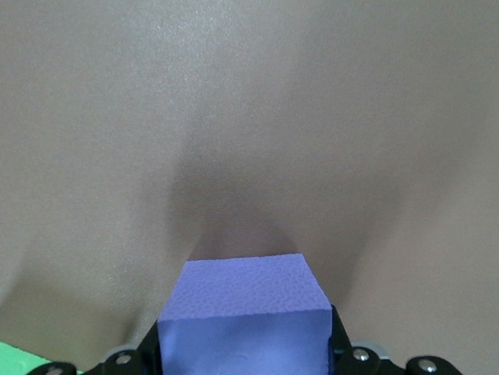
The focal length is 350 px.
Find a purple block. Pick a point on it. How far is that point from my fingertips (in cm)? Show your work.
Where the fingertips would meet: at (250, 319), depth ≈ 16.4 cm
Purple block: at (244, 324), depth ≈ 11.4 cm
Forward = object depth - fingertip depth = 11.4 - 16.4 = -5.0 cm
Right of the fingertips ≈ 0.1 cm
Down from the fingertips ≈ -1.6 cm
Distance = sqrt(forward^2 + right^2 + down^2) = sqrt((-5.0)^2 + 0.1^2 + (-1.6)^2) = 5.3 cm
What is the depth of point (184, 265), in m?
0.173
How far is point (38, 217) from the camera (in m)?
0.162
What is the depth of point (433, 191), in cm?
18.3
